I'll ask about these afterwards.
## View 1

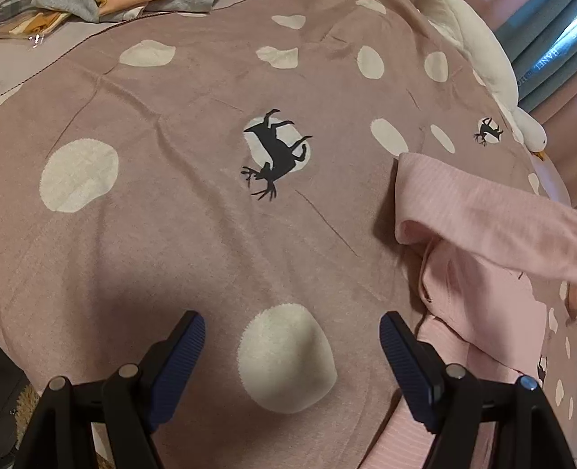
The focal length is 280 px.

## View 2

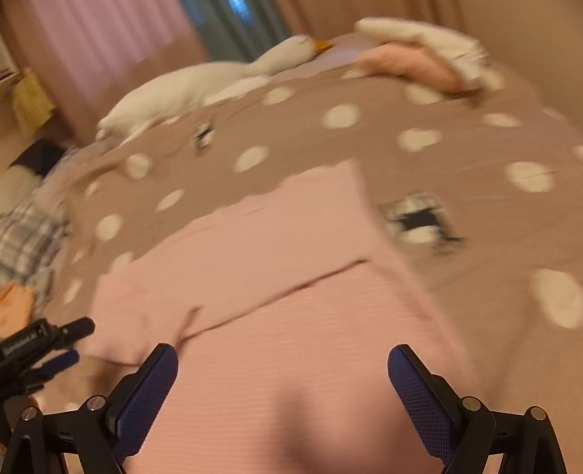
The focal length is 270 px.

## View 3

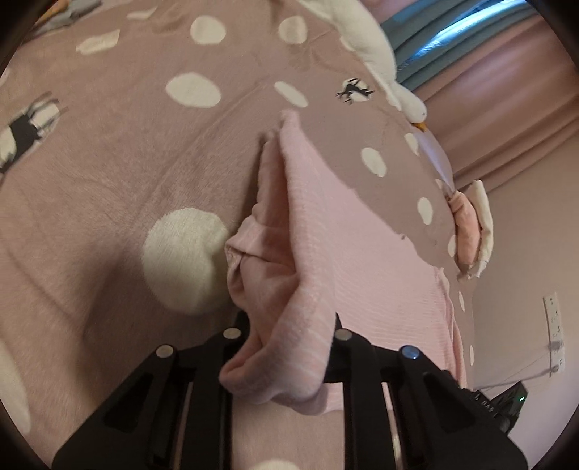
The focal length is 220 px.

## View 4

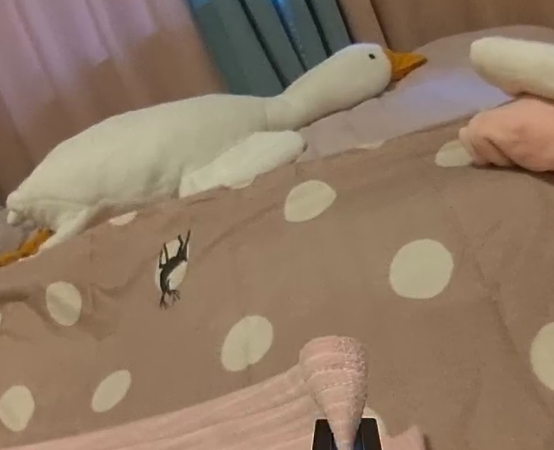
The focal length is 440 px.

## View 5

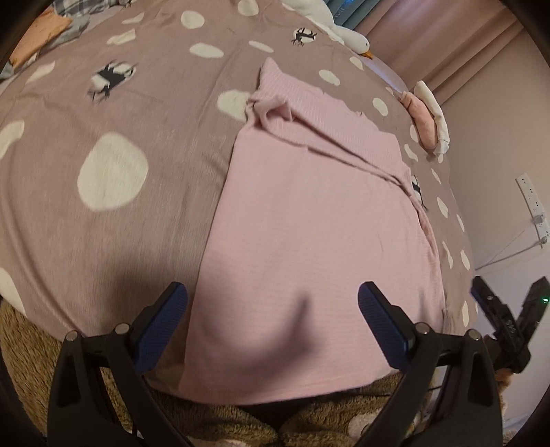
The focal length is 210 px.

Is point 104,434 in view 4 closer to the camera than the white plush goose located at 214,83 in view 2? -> Yes
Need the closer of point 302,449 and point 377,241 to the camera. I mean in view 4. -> point 302,449
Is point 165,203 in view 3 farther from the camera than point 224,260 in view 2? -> No
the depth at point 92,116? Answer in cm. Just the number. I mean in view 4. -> 139.4
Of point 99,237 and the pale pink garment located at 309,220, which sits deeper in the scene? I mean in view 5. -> pale pink garment located at 309,220
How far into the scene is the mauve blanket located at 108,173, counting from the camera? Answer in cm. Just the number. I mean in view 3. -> 11.3
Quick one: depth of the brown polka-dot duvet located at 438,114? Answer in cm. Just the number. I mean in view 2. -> 42.5
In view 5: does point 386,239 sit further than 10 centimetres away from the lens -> Yes
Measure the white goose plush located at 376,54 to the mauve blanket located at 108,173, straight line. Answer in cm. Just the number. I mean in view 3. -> 70.3
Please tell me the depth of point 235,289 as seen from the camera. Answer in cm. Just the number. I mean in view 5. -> 13.9
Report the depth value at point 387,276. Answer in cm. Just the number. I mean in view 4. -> 44.4
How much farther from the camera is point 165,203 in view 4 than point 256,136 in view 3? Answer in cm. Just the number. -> 44.3
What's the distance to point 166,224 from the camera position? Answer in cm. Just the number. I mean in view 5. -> 13.6
